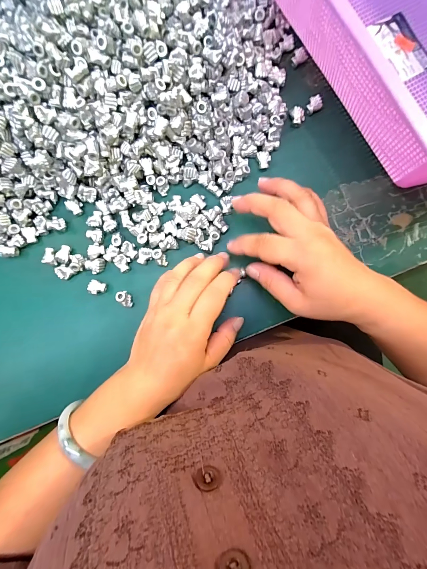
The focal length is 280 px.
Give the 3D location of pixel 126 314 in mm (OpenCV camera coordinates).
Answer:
(-88, 30, 279)

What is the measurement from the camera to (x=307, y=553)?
0.121 meters

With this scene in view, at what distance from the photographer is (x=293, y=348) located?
0.770ft

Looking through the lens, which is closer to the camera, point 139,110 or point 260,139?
point 139,110

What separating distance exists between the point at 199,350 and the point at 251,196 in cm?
13.9

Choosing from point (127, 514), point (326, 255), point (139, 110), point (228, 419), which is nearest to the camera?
point (127, 514)

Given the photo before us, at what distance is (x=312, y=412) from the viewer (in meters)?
0.160

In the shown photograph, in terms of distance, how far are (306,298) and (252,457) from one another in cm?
12.4

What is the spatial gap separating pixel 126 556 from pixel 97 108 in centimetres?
30.0

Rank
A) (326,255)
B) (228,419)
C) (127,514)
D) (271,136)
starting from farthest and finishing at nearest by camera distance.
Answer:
(271,136) → (326,255) → (228,419) → (127,514)

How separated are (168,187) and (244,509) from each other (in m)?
0.265

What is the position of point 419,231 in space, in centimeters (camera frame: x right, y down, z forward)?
(20.9, -5.4, 28.0)

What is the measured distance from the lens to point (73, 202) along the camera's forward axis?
0.281 meters

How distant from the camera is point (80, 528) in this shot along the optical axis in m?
0.145

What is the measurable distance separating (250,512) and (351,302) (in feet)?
0.518

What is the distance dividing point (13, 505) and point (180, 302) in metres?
0.193

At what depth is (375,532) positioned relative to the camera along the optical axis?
12.0 centimetres

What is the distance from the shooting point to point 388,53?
283 millimetres

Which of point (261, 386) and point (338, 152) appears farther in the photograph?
point (338, 152)

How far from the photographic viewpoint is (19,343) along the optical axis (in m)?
0.284

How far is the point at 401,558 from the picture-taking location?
113 mm

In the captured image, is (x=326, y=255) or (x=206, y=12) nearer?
(x=326, y=255)

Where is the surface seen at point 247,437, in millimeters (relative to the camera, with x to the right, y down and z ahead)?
(20, 90, 163)
